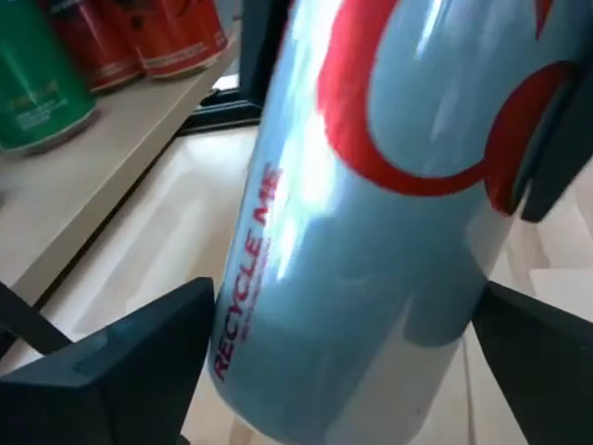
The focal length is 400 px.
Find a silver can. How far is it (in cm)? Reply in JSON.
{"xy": [378, 210], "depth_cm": 7.1}
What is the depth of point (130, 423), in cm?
6.4
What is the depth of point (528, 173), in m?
0.075
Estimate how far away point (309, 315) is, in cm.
7.9
